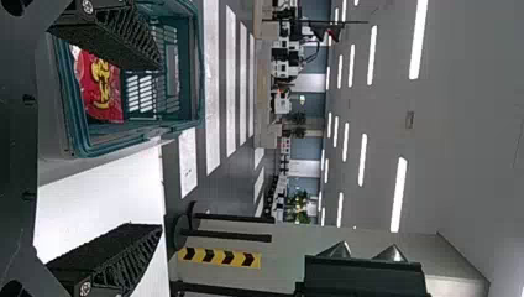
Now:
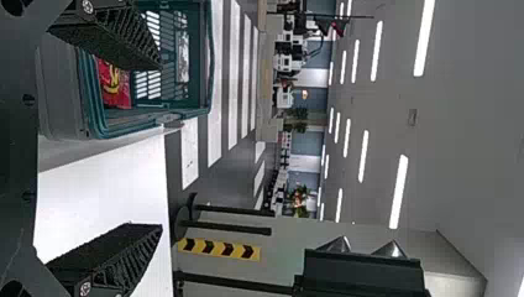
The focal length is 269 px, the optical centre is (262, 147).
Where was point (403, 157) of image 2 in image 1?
[402, 160]
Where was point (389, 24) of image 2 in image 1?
[384, 28]
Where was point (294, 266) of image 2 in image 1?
[295, 273]
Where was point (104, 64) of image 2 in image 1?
[93, 81]
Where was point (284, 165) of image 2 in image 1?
[284, 170]
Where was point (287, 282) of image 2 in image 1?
[288, 290]
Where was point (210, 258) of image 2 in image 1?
[210, 266]
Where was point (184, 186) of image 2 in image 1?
[183, 195]
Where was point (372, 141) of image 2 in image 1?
[371, 144]
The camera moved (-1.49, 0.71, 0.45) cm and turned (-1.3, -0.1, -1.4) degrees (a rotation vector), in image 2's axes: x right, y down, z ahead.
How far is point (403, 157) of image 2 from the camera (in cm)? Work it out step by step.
Same point in image 1: (402, 160)
Lens distortion: small
Corrected for the turn = (402, 160) rotated by (1.3, 0.1, 1.4) degrees = (402, 157)
Parallax in x = 402 − 403 = -1 px, too small to triangulate
Depth ≈ 398.0 cm
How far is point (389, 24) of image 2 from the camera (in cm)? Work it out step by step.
Same point in image 1: (384, 28)
Lens distortion: small
Corrected for the turn = (384, 28) rotated by (1.3, 0.1, 1.4) degrees = (389, 24)
Parallax in x = 389 − 389 = 0 px, too small to triangulate
Depth ≈ 521.5 cm
